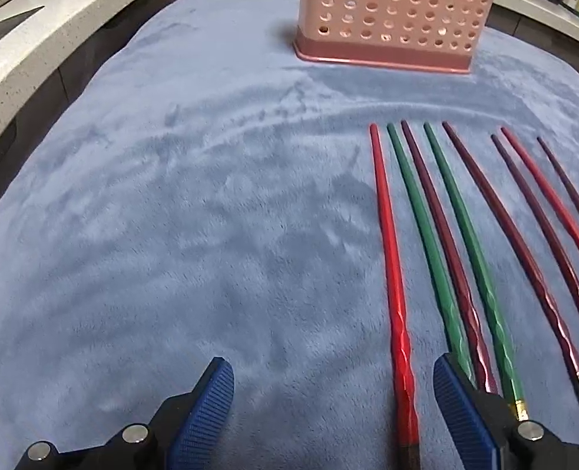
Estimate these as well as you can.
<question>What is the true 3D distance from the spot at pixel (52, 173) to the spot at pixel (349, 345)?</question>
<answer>The distance is about 22.3 cm.</answer>
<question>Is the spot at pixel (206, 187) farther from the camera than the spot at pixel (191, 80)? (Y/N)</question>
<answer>N</answer>
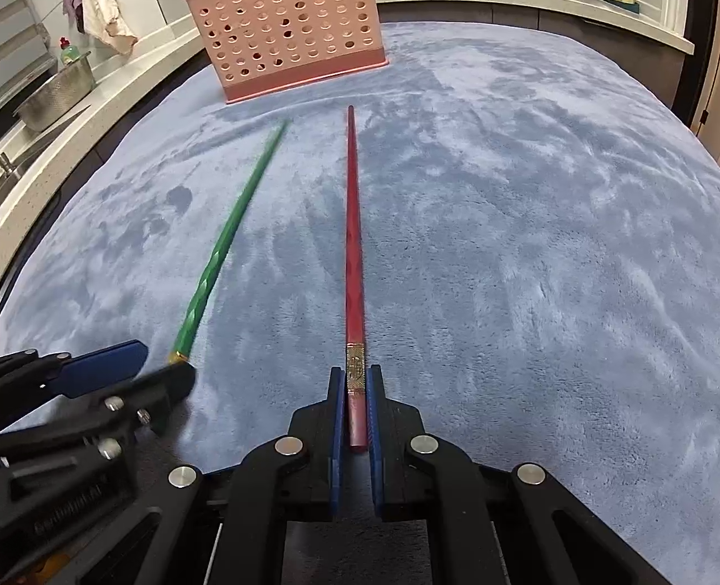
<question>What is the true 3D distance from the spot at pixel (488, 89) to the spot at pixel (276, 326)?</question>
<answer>The distance is about 24.7 cm.</answer>
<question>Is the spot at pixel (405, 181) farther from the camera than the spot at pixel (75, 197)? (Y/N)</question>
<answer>N</answer>
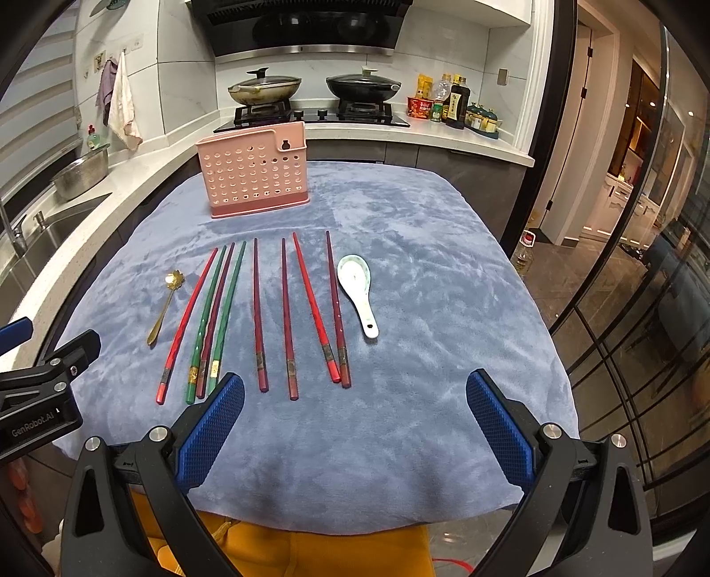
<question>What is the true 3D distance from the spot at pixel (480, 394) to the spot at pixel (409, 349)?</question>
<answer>The distance is about 17.1 cm.</answer>
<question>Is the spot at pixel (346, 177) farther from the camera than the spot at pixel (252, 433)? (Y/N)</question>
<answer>Y</answer>
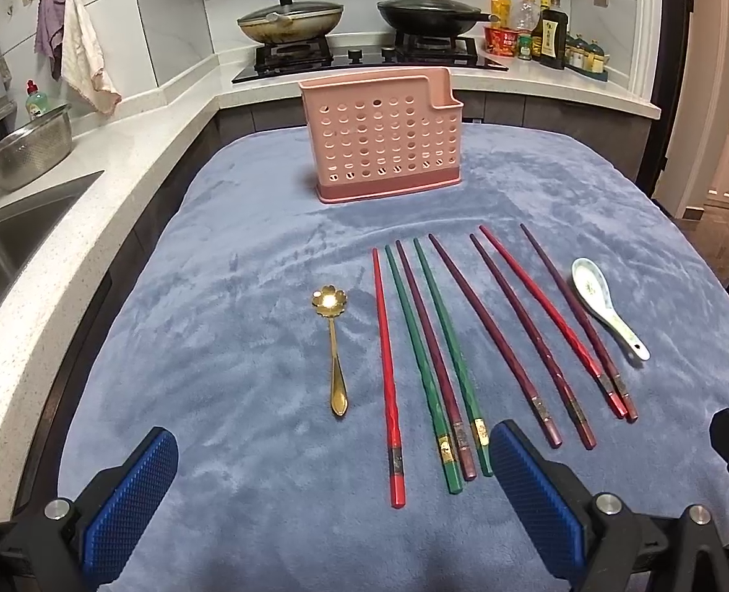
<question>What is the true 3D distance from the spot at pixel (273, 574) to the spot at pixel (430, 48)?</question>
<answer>The distance is about 127.8 cm.</answer>
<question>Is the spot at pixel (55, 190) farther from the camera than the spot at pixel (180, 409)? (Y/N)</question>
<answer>Y</answer>
